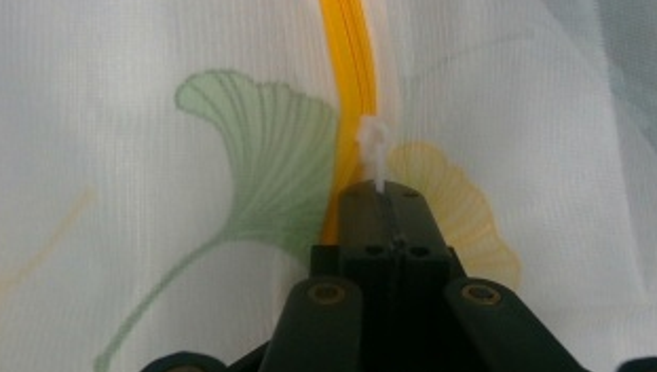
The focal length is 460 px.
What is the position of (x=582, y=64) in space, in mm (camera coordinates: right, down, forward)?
(75, -36, 135)

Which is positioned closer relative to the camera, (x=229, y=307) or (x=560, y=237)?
(x=229, y=307)

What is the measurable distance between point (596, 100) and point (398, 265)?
98 millimetres

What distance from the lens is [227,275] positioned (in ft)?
0.326

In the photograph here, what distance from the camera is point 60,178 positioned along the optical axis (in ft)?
0.373

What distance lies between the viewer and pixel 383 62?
101 millimetres

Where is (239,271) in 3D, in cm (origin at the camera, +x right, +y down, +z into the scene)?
(-1.9, 1.9, 10.0)

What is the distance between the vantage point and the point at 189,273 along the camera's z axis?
9.6cm

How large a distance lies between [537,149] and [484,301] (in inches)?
3.14

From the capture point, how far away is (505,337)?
6.0cm

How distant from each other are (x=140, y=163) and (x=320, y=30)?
52mm

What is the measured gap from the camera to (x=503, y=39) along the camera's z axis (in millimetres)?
133

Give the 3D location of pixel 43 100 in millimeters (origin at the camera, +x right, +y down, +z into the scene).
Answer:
(-69, -21, 112)

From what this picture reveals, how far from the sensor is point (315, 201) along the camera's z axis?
0.103m

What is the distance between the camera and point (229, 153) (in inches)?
3.78

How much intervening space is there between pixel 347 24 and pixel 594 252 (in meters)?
0.096

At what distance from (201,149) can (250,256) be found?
26 mm

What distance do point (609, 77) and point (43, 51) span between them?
154 millimetres

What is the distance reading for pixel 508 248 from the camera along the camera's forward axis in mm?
119

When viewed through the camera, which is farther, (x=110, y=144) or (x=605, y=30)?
(x=605, y=30)
